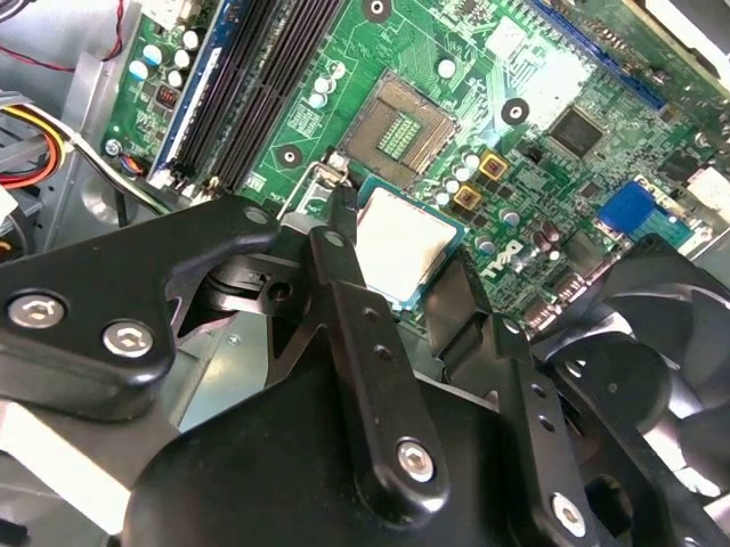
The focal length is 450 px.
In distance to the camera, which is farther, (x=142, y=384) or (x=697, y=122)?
(x=697, y=122)

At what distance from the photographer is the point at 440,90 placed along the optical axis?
19.9 centimetres

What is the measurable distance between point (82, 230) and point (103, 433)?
23.4 cm

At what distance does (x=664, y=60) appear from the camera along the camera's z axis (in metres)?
0.14

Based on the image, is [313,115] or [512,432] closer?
[512,432]

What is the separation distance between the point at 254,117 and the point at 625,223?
0.577 ft

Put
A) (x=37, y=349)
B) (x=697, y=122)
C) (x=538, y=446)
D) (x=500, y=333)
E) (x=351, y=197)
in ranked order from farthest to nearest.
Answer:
(x=697, y=122) → (x=351, y=197) → (x=500, y=333) → (x=538, y=446) → (x=37, y=349)

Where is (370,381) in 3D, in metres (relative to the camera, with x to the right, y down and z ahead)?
(0.001, 0.018, 0.072)

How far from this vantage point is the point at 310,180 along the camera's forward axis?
22.1 centimetres

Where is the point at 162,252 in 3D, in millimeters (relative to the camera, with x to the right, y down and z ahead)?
(-37, -3, 82)

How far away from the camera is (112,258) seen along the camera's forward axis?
0.247ft

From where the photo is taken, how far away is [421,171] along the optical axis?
0.22 meters

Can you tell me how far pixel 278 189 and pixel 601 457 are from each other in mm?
178

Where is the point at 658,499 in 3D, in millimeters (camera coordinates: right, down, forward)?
(58, 45, 88)

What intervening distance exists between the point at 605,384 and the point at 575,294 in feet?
0.30

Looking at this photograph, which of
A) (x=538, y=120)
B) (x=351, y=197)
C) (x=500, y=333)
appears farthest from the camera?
(x=538, y=120)

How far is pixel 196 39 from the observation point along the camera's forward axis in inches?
7.12

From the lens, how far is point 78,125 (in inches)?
8.52

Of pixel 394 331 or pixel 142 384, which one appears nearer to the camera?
pixel 142 384

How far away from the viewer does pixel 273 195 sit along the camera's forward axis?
0.23 metres

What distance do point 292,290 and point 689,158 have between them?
192 millimetres

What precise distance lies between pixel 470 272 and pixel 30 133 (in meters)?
0.22

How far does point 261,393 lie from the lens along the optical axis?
0.232ft
